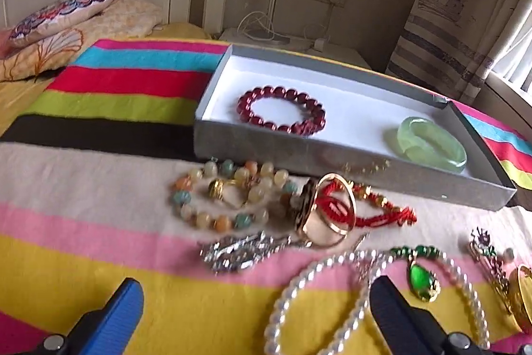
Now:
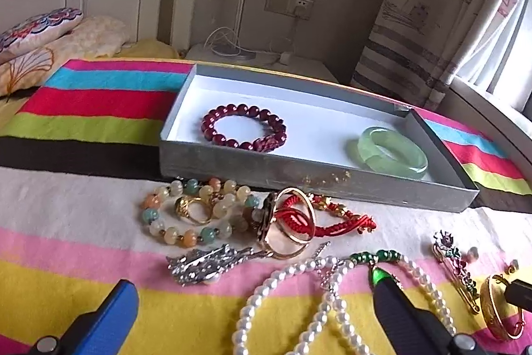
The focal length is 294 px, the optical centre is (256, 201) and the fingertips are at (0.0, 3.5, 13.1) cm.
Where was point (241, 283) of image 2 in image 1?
[276, 273]
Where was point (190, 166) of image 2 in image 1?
[226, 147]
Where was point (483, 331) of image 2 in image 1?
[520, 334]
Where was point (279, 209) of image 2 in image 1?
[319, 196]
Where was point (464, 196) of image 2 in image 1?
[501, 194]
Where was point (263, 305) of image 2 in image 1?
[299, 298]
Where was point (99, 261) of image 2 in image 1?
[125, 245]
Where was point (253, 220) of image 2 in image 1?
[291, 207]
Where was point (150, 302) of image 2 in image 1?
[178, 290]
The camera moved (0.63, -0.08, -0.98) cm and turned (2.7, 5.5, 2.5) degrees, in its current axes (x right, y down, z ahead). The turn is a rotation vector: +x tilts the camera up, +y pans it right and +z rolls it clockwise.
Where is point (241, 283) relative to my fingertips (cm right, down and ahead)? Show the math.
Same point in image 1: (276, 273)
Lens distortion: too large to triangulate
Depth by eye ≈ 15.6 cm
Right of the camera = (x - centre x) * depth / focal length = (241 - 256) * 15.6 / 294 = -0.8 cm
Down from the camera = (y - centre y) * depth / focal length = (283 - 201) * 15.6 / 294 = 4.4 cm
Offset = (right, down, depth) - fingertips = (-0.8, 4.4, 15.6) - (0.0, 3.5, 13.1) = (-0.8, 0.9, 2.5) cm
Between the fingers? no
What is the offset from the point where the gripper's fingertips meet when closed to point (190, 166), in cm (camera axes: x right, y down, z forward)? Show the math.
Same point in image 1: (226, 147)
Lens distortion: small
With the camera's turn undone = (226, 147) rotated by (-2.7, -5.5, -2.5) degrees = (195, 163)
Parallax in x = 195 - 190 = 5 px, too small to triangulate
Depth by eye ≈ 19.6 cm
Right of the camera = (x - centre x) * depth / focal length = (190 - 256) * 19.6 / 294 = -4.4 cm
Down from the camera = (y - centre y) * depth / focal length = (166 - 201) * 19.6 / 294 = -2.3 cm
Offset = (right, down, depth) - fingertips = (-4.4, -2.3, 19.6) - (0.0, 3.5, 13.1) = (-4.4, -5.8, 6.5) cm
Between the fingers? no
